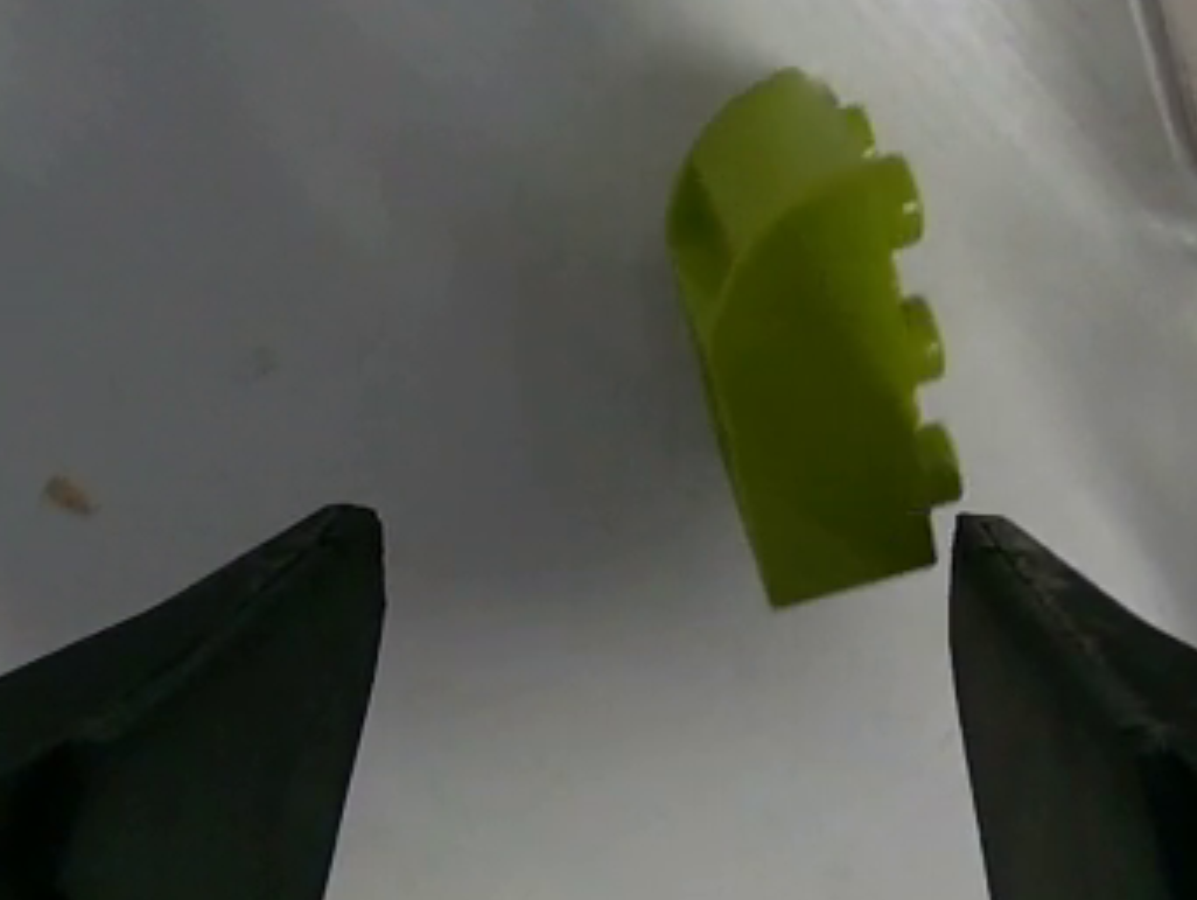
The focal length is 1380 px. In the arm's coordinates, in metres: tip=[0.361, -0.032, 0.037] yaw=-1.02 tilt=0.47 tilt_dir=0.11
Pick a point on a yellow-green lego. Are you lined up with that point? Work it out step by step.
Yellow-green lego: pixel (792, 218)
Where the gripper would land: (624, 431)
Offset right in the picture ≈ 0.012 m
Offset up in the picture ≈ 0.037 m
Picture right, in the arm's axes = (cos(yaw), sin(yaw)) = (cos(-1.02), sin(-1.02)) = (0.523, -0.852)
Picture up, in the arm's axes = (-sin(yaw), cos(yaw)) = (0.852, 0.523)
Move = offset right * picture right + offset up * picture up = 0.012 * (0.523, -0.852) + 0.037 * (0.852, 0.523) = (0.038, 0.009) m
Goal = tip + move = (0.361, -0.032) + (0.038, 0.009) = (0.399, -0.023) m
Length of the move = sqrt(0.038^2 + 0.009^2) = 0.039 m
Lined up (within 0.02 m)? 0.039 >= 0.02, so no
